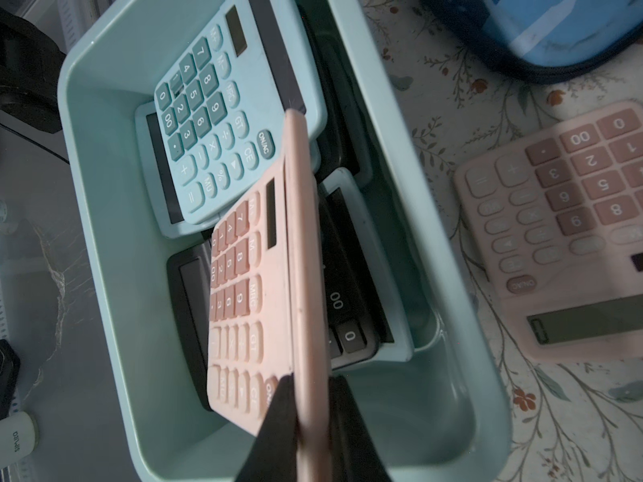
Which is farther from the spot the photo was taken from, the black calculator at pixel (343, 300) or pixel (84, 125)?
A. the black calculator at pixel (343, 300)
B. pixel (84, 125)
B

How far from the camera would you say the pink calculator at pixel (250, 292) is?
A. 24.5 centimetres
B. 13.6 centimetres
B

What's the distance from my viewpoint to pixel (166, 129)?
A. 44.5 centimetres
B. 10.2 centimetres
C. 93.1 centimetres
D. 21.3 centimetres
D

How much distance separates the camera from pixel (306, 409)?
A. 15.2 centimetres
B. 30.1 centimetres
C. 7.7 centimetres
C

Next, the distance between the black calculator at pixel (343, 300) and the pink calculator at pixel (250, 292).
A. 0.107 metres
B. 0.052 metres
B

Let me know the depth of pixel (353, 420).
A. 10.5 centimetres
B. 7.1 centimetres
B

